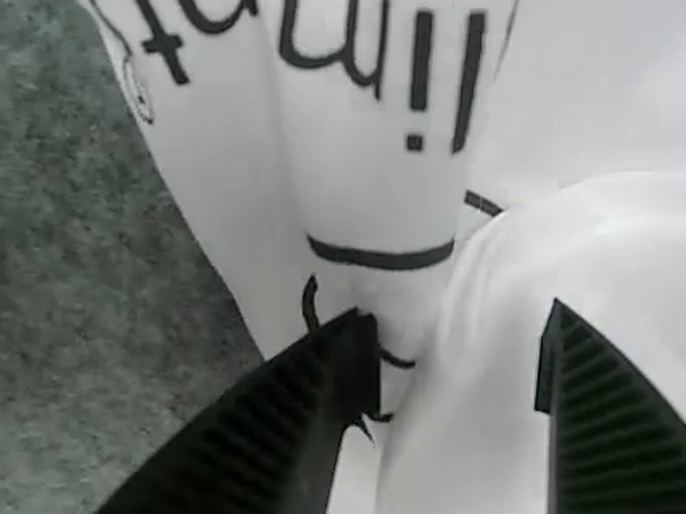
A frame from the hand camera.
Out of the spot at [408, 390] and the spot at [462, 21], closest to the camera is the spot at [462, 21].
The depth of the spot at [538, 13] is 124 mm.
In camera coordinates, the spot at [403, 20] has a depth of 124 mm.
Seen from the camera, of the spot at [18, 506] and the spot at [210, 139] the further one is the spot at [18, 506].
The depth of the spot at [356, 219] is 148 mm.
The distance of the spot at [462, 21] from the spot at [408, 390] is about 86 mm.
